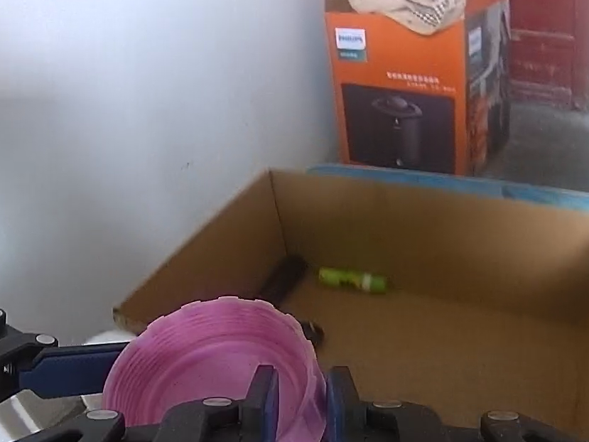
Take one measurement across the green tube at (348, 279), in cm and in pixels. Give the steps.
Actual size: about 6.5 cm
Endpoints: (317, 274), (387, 286)
Size in the image = sqrt((387 - 317)^2 + (286 - 274)^2) = 71 px
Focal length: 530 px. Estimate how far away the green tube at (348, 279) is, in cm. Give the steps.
Distance = focal length * actual size / size in the image = 530 * 6.5 / 71 = 48.5 cm
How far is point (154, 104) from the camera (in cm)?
105.6
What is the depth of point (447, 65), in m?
1.234
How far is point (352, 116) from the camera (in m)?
1.519
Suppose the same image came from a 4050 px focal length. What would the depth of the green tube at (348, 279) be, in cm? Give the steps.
Distance = focal length * actual size / size in the image = 4050 * 6.5 / 71 = 370.8 cm
